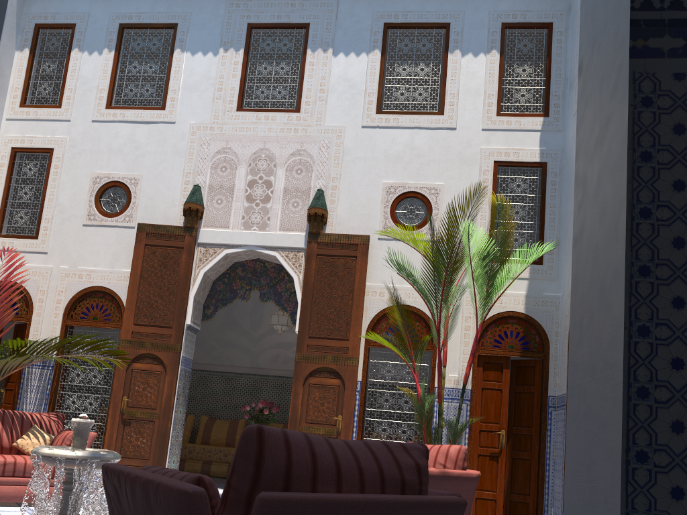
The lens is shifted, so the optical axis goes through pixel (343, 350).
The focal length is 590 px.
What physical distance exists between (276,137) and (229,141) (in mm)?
477

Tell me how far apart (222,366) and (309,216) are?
306 centimetres

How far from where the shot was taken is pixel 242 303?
792cm

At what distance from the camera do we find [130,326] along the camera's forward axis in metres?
5.46

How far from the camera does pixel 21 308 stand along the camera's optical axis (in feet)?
18.9

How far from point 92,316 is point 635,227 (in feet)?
18.9

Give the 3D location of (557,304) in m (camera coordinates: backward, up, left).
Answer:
(-5.13, 0.40, -1.87)

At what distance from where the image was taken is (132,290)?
217 inches

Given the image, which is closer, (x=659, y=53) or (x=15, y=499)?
(x=659, y=53)

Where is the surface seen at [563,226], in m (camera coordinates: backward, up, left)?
(-5.24, 1.10, -1.96)

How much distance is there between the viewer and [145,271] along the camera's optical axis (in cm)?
554

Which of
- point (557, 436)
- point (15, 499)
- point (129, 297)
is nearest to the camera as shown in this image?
point (15, 499)

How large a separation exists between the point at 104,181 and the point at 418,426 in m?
3.96

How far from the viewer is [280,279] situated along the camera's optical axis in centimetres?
577

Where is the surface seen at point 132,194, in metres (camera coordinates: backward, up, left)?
(-5.80, 1.54, 2.08)

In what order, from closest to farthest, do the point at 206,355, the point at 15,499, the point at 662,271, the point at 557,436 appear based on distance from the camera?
the point at 662,271, the point at 15,499, the point at 557,436, the point at 206,355

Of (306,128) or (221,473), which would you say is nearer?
(306,128)

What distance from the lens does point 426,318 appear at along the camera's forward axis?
525 centimetres

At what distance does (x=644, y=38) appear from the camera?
0.59 metres

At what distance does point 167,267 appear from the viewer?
5.54 m

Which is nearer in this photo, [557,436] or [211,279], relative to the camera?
[557,436]

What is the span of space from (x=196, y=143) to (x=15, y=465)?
3.42 meters

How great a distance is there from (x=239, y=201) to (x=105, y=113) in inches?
69.3
